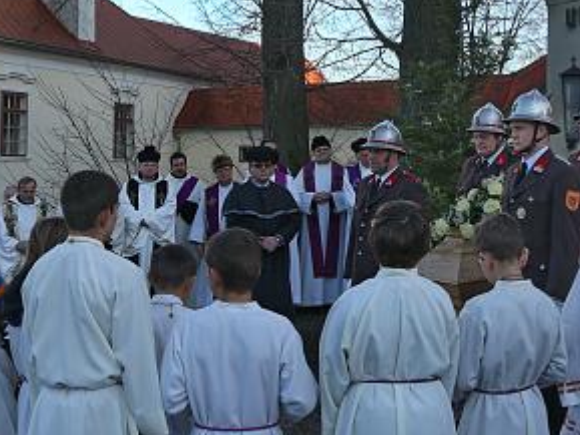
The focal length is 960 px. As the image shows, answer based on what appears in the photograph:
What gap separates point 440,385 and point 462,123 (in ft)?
18.9

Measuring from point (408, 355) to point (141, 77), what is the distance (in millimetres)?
26471

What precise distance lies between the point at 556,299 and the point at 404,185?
231 cm

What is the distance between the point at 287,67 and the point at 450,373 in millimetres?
7335

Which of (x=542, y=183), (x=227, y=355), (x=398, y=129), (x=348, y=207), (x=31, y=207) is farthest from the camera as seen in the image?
(x=31, y=207)

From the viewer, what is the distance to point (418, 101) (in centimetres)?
934

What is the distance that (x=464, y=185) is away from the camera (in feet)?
22.9

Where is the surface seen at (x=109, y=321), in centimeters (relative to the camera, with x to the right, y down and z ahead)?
(-67, 39, 375)

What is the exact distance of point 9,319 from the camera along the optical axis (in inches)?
162

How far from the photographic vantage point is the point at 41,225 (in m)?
4.12

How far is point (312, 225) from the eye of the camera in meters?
10.9

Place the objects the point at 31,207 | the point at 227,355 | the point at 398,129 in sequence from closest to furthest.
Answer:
the point at 227,355 → the point at 398,129 → the point at 31,207

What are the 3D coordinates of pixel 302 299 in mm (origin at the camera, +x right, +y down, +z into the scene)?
(150, 923, 11050)

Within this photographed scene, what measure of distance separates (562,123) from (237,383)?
34.7 feet

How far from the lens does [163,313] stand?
4.27 m

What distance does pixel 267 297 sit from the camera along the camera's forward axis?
8880 millimetres

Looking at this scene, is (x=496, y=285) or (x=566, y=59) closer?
(x=496, y=285)

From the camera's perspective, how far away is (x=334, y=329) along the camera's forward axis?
3.65m

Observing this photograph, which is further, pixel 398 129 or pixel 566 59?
pixel 566 59

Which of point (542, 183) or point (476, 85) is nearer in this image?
point (542, 183)

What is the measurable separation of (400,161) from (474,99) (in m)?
2.02

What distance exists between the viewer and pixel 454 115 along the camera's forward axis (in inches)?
356

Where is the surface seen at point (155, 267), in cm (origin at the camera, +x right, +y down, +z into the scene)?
(-55, 20, 411)
